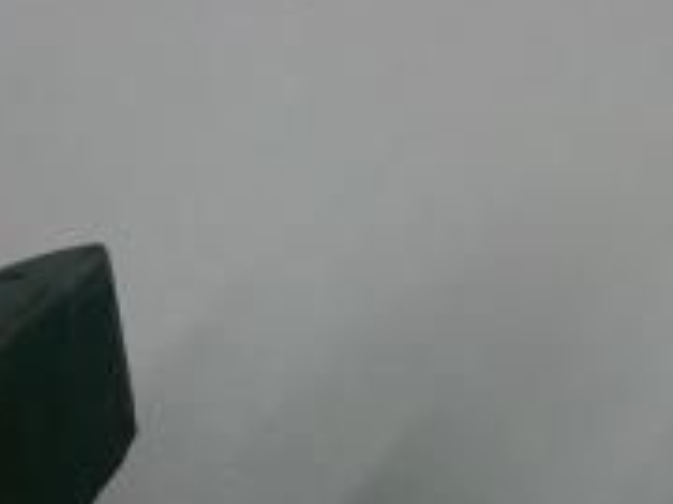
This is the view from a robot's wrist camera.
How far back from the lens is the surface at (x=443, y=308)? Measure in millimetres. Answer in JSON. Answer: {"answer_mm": 147}
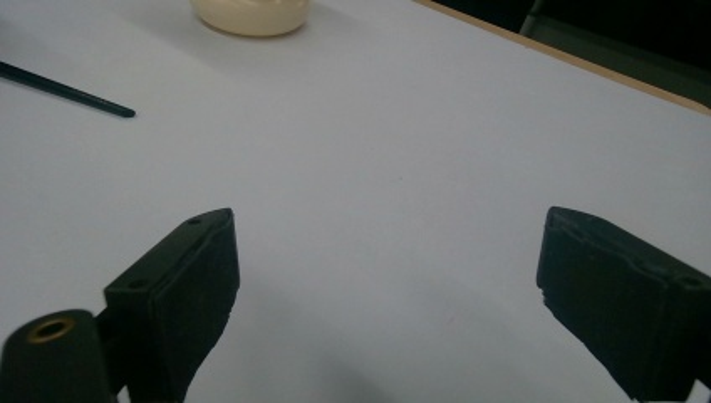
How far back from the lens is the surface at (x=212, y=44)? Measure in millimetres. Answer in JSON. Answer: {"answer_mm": 290}
